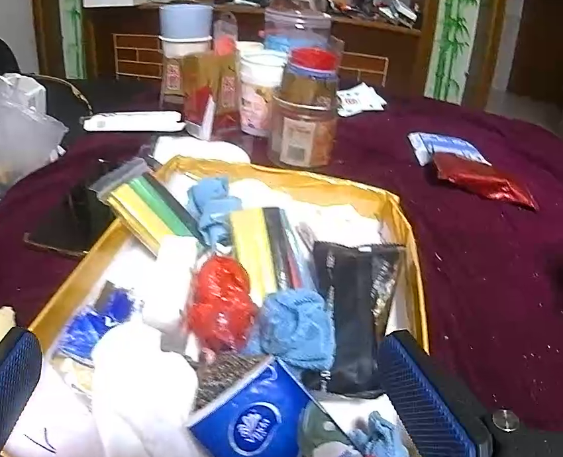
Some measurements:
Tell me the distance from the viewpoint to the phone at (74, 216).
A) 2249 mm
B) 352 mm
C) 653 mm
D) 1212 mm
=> B
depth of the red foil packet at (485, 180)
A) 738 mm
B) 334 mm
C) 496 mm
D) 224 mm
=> C
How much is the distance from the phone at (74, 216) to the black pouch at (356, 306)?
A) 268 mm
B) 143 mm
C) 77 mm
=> A
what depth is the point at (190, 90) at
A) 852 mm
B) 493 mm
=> B
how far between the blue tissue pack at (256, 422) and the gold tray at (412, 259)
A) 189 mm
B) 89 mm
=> A
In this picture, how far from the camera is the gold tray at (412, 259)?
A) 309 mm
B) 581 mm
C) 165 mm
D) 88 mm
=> A
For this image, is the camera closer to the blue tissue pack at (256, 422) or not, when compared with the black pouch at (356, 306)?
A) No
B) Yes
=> B
